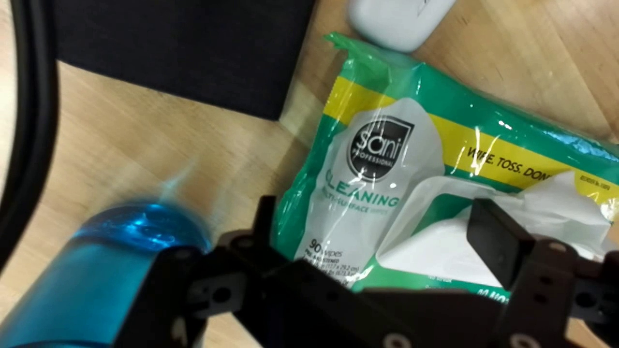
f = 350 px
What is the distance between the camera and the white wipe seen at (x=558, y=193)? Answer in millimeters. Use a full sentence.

From the lens, the white wipe seen at (x=558, y=193) is about 195 millimeters away.

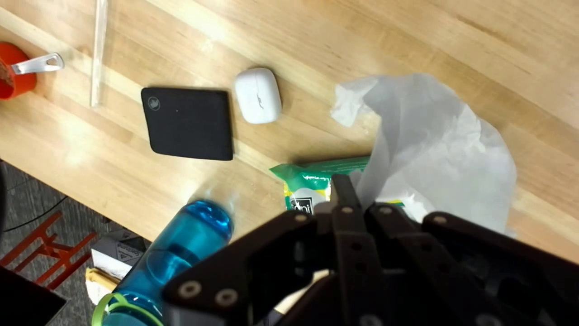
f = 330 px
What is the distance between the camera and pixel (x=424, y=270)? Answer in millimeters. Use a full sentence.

From the lens, pixel (x=424, y=270) is about 90 millimeters away.

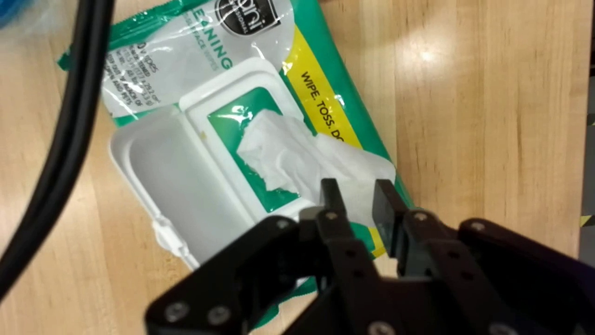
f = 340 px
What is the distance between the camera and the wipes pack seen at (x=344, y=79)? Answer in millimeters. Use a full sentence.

From the lens, the wipes pack seen at (x=344, y=79) is about 222 millimeters away.

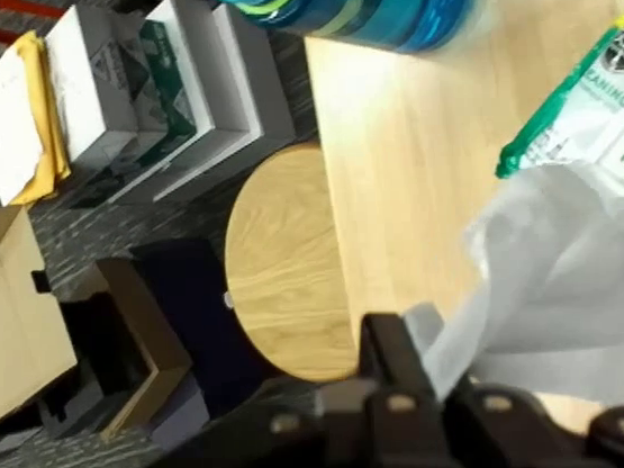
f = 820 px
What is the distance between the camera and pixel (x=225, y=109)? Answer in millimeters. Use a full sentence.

From the lens, pixel (x=225, y=109) is about 2024 millimeters away.

